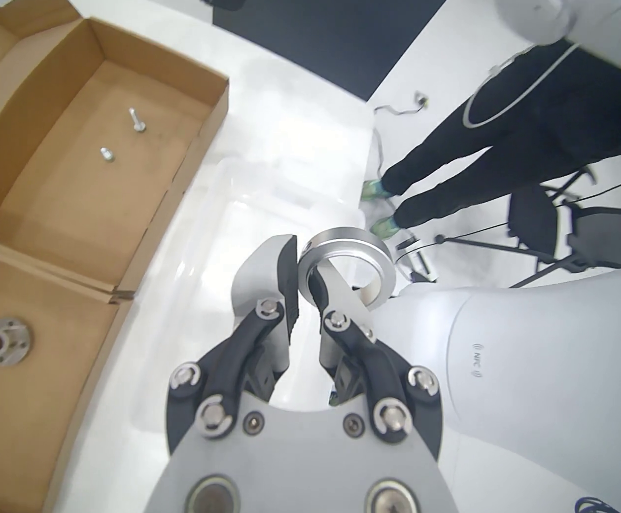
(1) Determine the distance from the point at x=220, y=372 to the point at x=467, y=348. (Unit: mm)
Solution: 325 mm
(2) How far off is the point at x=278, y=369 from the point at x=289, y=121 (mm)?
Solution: 441 mm
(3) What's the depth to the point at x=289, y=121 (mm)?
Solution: 425 mm
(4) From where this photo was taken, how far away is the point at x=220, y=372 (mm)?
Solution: 69 mm
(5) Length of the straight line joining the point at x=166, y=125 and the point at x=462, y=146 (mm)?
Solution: 915 mm
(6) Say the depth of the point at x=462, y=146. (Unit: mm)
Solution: 825 mm
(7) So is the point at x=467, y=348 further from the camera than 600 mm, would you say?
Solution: no
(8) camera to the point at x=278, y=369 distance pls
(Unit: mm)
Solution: 98 mm
